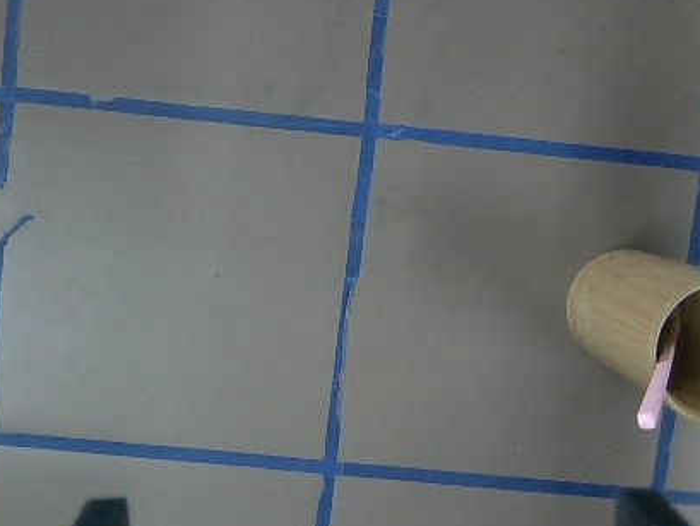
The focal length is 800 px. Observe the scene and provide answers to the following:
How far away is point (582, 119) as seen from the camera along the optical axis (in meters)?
0.545

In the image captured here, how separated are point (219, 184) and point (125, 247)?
0.077 metres

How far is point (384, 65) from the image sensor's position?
530mm

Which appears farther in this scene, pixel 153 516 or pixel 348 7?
pixel 153 516

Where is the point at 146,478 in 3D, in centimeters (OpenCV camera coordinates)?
(-14.3, 15.1, 55.9)

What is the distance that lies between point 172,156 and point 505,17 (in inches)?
9.53

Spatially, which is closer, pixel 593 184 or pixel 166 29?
pixel 166 29

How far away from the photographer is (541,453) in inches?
22.74

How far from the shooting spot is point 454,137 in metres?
0.541

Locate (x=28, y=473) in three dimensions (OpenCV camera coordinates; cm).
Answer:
(-22.4, 14.7, 55.2)

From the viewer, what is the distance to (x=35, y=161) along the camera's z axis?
52.1cm

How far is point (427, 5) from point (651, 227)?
0.216m

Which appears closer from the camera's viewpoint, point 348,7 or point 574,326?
point 348,7

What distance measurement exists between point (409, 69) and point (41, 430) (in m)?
0.354

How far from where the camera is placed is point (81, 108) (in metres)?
0.518

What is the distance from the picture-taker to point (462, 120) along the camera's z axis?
0.539 m

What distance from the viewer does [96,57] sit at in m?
0.514

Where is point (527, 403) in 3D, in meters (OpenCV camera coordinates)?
(0.124, 0.098, 0.572)

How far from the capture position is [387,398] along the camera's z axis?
1.849ft

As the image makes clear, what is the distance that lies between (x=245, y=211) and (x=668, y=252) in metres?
0.294

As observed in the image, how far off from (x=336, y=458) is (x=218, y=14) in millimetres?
315
